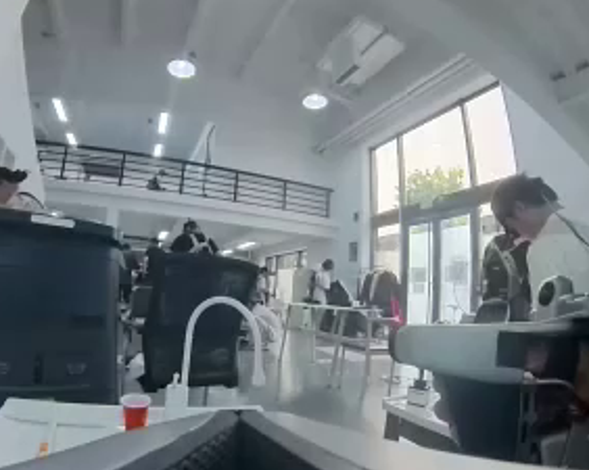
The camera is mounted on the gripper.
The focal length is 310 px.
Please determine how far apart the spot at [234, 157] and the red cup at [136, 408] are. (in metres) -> My estimate is 6.488 m.
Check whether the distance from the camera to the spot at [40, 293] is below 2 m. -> Yep
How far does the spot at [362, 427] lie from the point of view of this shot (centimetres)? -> 224.3 cm.
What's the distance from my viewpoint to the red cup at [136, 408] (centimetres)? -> Its depth is about 61.2 cm.
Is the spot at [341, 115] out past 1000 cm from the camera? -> Nope
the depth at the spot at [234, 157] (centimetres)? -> I'd say 668.1 cm.
